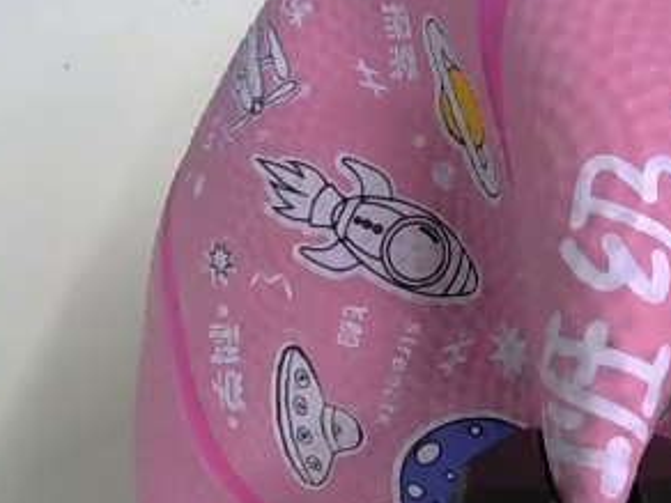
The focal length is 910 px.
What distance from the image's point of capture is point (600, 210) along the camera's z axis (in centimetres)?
7.4

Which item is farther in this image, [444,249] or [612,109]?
[444,249]

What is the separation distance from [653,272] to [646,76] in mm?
19

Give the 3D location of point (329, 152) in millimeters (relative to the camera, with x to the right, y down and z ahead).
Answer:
(0, -14, 135)

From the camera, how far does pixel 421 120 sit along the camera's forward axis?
0.412 feet

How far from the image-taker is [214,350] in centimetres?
14.1

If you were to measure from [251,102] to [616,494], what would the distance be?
94 millimetres

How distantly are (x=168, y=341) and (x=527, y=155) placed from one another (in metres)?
0.082

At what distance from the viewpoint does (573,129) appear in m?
0.079

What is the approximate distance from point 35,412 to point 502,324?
0.179 metres

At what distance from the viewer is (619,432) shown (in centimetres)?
6.9

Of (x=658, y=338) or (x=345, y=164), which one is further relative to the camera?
(x=345, y=164)

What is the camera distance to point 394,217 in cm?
13.0

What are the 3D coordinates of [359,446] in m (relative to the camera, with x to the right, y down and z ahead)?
(0.004, 0.028, 0.128)

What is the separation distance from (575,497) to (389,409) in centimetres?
5.9

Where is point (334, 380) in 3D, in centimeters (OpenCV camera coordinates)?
(0.0, 1.9, 13.2)

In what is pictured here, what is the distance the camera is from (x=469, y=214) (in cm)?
12.1

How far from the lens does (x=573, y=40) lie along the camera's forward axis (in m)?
0.083

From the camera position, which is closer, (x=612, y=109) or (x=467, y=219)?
(x=612, y=109)

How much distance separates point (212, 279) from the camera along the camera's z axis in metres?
0.143

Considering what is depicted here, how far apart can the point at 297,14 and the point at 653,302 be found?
85 mm
